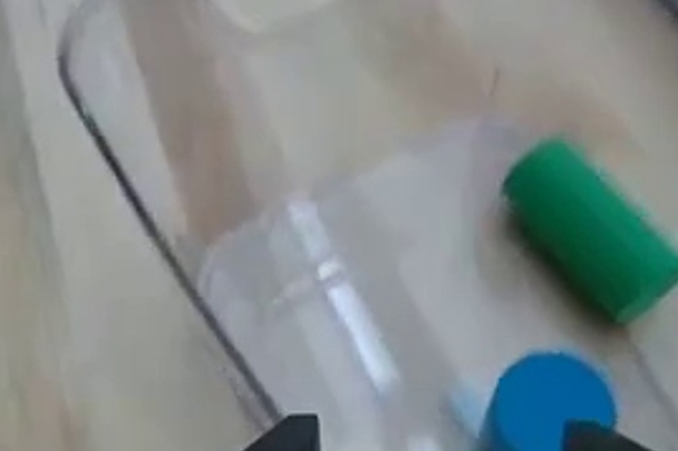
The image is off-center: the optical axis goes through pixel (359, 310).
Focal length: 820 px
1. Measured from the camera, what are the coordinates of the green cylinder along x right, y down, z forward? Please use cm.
7.6, -1.6, 25.9
